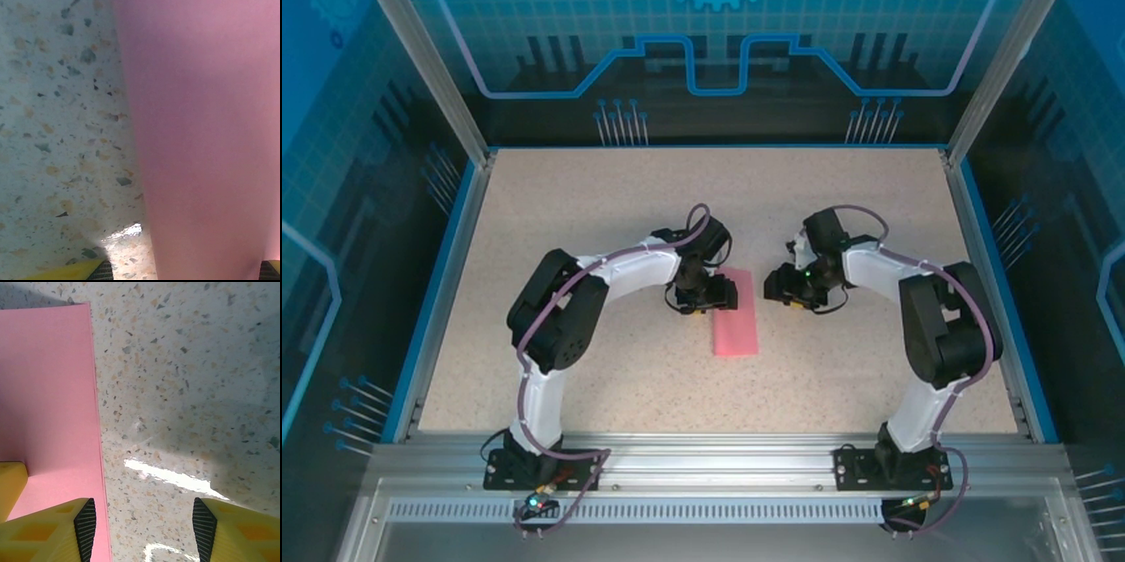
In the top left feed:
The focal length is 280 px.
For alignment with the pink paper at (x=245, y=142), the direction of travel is right.
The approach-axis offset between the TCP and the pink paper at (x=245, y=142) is 0.6 in.
